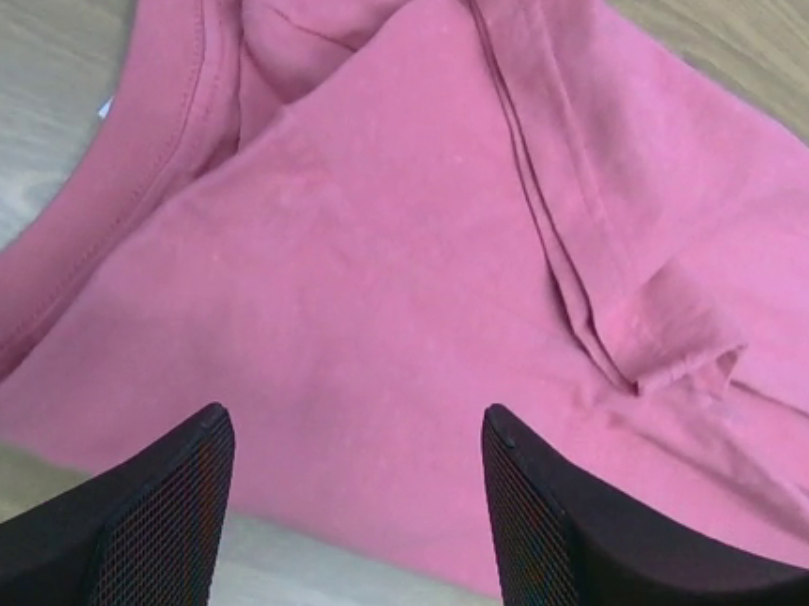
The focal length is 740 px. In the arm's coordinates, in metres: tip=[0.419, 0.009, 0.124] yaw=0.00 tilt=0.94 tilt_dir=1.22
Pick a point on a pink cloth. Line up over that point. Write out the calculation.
Pink cloth: pixel (398, 188)
Spot straight below the gripper: (232, 382)
Error right in the picture ~ 0.059 m
Error up in the picture ~ 0.067 m
Picture right, in the arm's axes = (cos(yaw), sin(yaw)) = (cos(0.00), sin(0.00)) = (1.000, 0.000)
Picture up, in the arm's axes = (-sin(yaw), cos(yaw)) = (0.000, 1.000)
Move = error right * picture right + error up * picture up = 0.059 * (1.000, 0.000) + 0.067 * (0.000, 1.000) = (0.059, 0.067) m
Target = tip + move = (0.419, 0.009) + (0.059, 0.067) = (0.478, 0.076) m
Length of the move = sqrt(0.059**2 + 0.067**2) = 0.089 m
Lined up already (within 0.02 m)? 0.089 >= 0.02, so no
